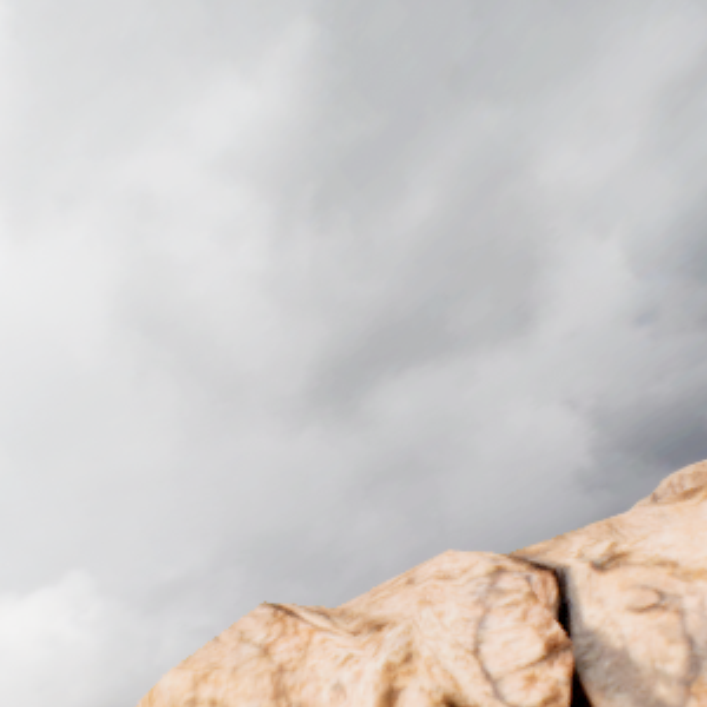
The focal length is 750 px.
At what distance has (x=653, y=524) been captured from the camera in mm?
11480

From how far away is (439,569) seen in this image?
385 inches

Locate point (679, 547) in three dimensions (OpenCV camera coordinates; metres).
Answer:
(4.68, 2.85, 10.57)

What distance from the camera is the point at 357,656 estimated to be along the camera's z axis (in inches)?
300

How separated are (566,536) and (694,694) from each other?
12.0 ft

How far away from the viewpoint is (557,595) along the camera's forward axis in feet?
31.8

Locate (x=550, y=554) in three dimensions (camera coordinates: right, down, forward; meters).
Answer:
(2.98, 3.12, 11.19)

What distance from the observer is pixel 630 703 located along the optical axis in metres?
8.36

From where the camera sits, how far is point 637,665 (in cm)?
882

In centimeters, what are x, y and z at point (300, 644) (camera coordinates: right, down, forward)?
(-58, 323, 805)

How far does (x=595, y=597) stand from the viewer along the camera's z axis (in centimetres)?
998

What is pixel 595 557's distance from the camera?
10.7 meters

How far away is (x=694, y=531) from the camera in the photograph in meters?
11.0
